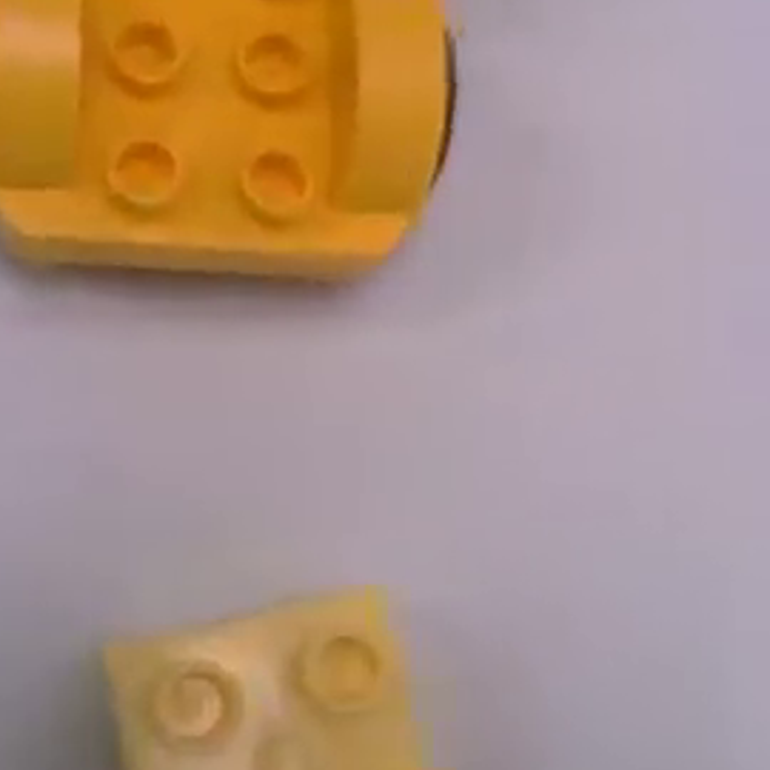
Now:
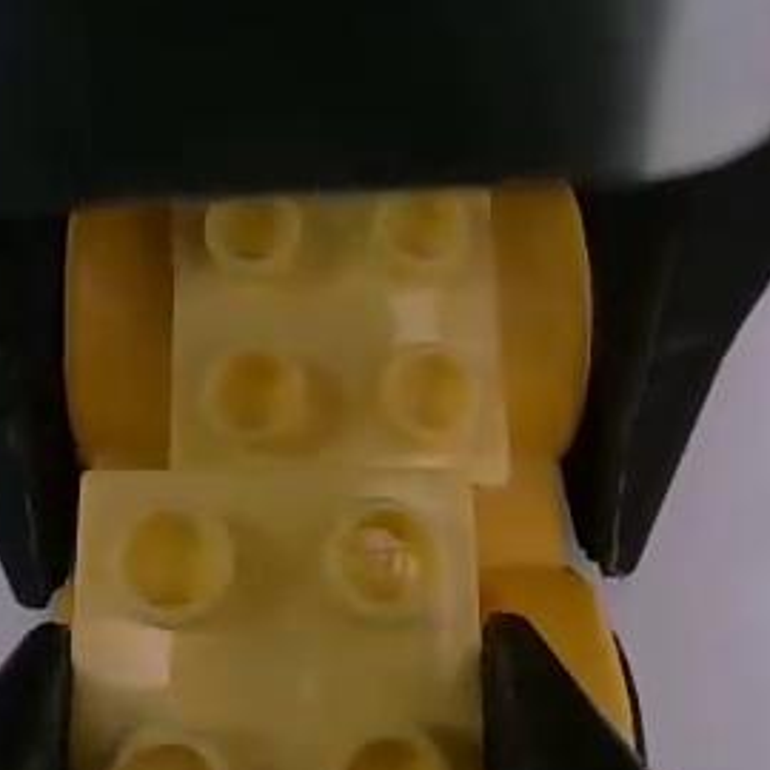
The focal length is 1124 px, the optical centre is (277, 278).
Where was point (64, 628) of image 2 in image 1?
on the gripper
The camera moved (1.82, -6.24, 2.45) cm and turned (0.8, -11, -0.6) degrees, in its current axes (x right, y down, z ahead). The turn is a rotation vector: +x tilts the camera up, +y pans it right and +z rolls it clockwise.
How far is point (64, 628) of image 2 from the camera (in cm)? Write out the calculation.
Same point in image 1: it moves with the camera, so can't triangulate
Estimated depth ≈ 9.0 cm
